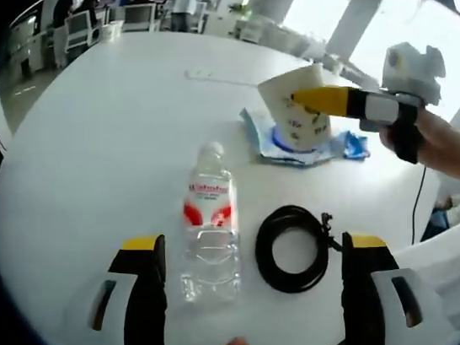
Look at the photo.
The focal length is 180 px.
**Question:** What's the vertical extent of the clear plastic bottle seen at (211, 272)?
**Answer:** around 5.6 cm

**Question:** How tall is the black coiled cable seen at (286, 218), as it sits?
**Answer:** around 1.7 cm

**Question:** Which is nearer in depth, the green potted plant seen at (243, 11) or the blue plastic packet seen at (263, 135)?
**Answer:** the blue plastic packet

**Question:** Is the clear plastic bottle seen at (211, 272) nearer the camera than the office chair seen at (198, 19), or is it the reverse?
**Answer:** the clear plastic bottle

